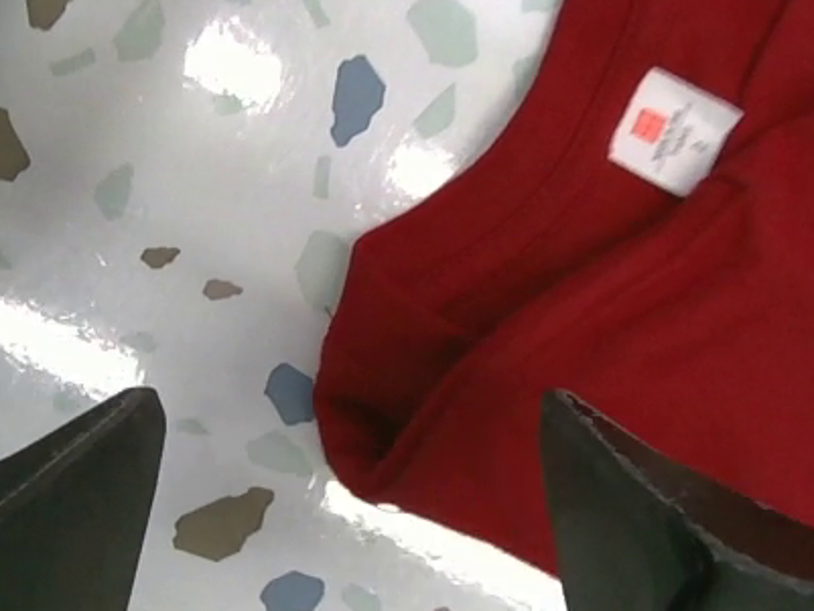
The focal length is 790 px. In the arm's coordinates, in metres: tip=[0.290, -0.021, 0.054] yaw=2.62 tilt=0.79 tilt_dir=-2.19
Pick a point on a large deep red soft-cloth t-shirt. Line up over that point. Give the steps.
Large deep red soft-cloth t-shirt: pixel (804, 325)
Where the gripper would land: (337, 368)
Offset right in the picture ≈ 0.119 m
Offset up in the picture ≈ 0.010 m
Picture right, in the arm's axes = (cos(yaw), sin(yaw)) = (cos(2.62), sin(2.62)) = (-0.867, 0.498)
Picture up, in the arm's axes = (-sin(yaw), cos(yaw)) = (-0.498, -0.867)
Move = offset right * picture right + offset up * picture up = 0.119 * (-0.867, 0.498) + 0.010 * (-0.498, -0.867) = (-0.108, 0.051) m
Target = tip + move = (0.290, -0.021) + (-0.108, 0.051) = (0.182, 0.030) m
Length of the move = sqrt((-0.108)^2 + 0.051^2) = 0.119 m
Lined up before the move (within 0.02 m)? 0.119 >= 0.02, so no
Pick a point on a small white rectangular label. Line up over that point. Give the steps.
Small white rectangular label: pixel (672, 128)
Where the gripper would land: (337, 368)
Offset right in the picture ≈ 0.083 m
Offset up in the picture ≈ 0.059 m
Picture right, in the arm's axes = (cos(yaw), sin(yaw)) = (cos(2.62), sin(2.62)) = (-0.867, 0.498)
Picture up, in the arm's axes = (-sin(yaw), cos(yaw)) = (-0.498, -0.867)
Move = offset right * picture right + offset up * picture up = 0.083 * (-0.867, 0.498) + 0.059 * (-0.498, -0.867) = (-0.101, -0.010) m
Target = tip + move = (0.290, -0.021) + (-0.101, -0.010) = (0.189, -0.031) m
Length of the move = sqrt((-0.101)^2 + (-0.010)^2) = 0.101 m
Lined up before the move (within 0.02 m)? 0.101 >= 0.02, so no
